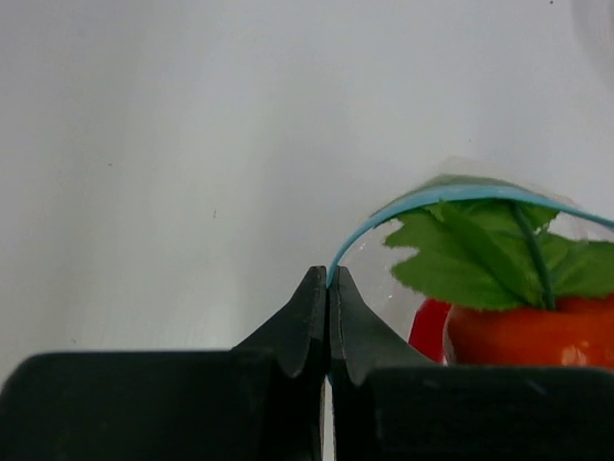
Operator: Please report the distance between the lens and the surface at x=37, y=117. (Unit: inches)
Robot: Roughly 13 in.
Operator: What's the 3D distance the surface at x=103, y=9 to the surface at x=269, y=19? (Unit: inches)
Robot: Roughly 5 in.
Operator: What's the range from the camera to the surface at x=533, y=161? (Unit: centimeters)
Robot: Roughly 35 cm.
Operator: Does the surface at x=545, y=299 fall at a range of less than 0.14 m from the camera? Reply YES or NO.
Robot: YES.
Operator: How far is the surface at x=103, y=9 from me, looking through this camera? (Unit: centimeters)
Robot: Roughly 35 cm.
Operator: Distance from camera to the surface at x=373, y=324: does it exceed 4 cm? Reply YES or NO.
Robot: YES.
